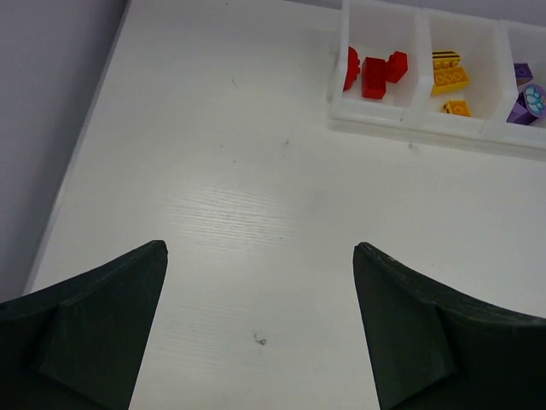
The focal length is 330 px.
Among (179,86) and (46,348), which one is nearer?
(46,348)

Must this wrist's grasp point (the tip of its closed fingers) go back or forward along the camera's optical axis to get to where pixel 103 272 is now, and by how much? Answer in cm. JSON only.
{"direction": "back", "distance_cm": 4.5}

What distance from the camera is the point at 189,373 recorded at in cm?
38.2

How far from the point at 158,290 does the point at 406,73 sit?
0.482 metres

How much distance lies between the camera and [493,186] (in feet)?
1.610

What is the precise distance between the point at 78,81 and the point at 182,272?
34.4 cm

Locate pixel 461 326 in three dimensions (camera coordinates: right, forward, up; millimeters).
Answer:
(37, 63, -22)

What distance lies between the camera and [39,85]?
1.417 feet

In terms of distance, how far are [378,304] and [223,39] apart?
21.29 inches

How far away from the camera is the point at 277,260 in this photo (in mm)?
432

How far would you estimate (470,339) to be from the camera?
0.198 ft

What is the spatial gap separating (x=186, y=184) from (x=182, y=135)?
7.8cm

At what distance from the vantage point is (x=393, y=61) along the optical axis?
0.488m

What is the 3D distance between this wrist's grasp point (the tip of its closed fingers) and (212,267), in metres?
0.287

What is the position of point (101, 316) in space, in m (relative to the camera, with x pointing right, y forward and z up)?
(-0.048, 0.094, -0.030)

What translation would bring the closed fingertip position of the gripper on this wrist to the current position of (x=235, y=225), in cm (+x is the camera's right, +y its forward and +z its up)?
(-4.0, 29.3, -0.4)

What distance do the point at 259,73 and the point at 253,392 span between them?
0.448m

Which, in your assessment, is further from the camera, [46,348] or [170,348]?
[170,348]

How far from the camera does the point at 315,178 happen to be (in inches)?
18.63

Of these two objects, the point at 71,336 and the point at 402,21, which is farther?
the point at 402,21

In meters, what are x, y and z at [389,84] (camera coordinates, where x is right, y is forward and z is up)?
(0.190, 0.524, 0.199)

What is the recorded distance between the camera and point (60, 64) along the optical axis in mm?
466

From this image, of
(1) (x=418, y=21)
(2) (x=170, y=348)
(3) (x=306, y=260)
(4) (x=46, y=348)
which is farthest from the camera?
(1) (x=418, y=21)

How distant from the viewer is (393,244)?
1.479 feet

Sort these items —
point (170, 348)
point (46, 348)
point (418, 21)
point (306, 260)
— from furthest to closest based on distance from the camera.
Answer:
1. point (418, 21)
2. point (306, 260)
3. point (170, 348)
4. point (46, 348)

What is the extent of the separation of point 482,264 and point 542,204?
0.144 metres

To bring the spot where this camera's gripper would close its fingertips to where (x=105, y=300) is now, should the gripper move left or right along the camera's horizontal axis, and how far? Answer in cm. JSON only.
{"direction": "left", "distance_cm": 4.2}
